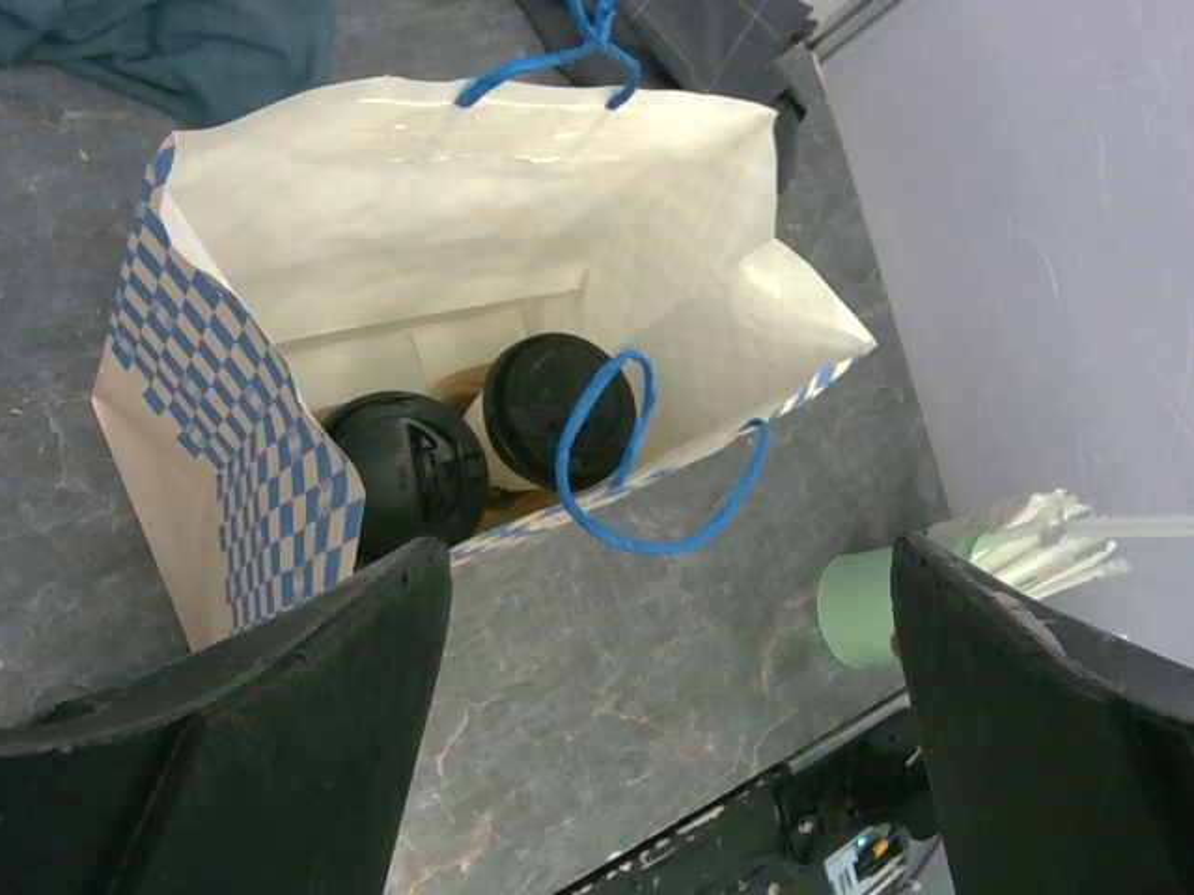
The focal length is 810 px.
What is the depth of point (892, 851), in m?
0.717
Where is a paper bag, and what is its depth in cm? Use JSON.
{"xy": [381, 228], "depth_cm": 37.3}
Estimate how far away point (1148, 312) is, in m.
0.761
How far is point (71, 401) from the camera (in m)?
0.419
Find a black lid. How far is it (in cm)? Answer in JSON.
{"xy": [540, 373], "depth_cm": 43.6}
